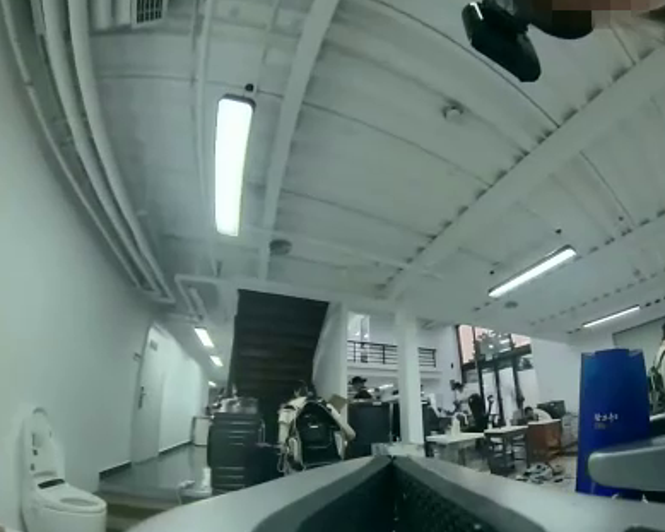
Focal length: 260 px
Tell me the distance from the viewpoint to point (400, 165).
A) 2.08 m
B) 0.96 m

A) 2.08 m

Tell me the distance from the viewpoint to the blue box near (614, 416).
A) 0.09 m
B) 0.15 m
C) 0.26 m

A) 0.09 m

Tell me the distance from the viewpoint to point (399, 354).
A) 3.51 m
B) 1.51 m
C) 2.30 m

A) 3.51 m

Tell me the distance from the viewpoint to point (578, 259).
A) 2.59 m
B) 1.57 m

A) 2.59 m

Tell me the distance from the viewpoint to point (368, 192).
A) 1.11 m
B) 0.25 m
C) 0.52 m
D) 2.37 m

D) 2.37 m

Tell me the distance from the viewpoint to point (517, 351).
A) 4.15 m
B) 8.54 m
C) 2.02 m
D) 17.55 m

A) 4.15 m

